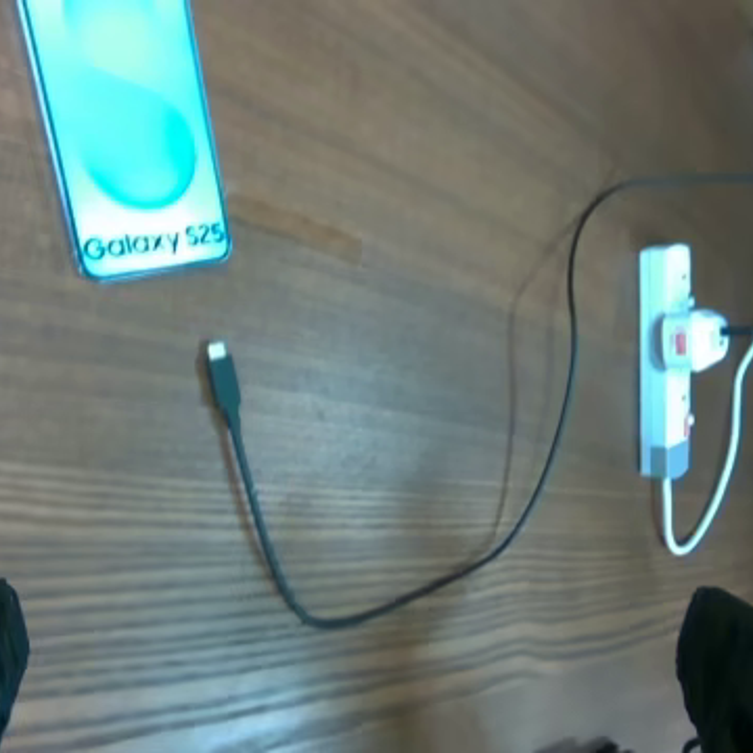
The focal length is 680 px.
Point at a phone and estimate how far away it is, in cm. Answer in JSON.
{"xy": [113, 53], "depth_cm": 27.1}
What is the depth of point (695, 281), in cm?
65.8
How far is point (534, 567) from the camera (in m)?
0.501
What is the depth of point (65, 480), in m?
0.274
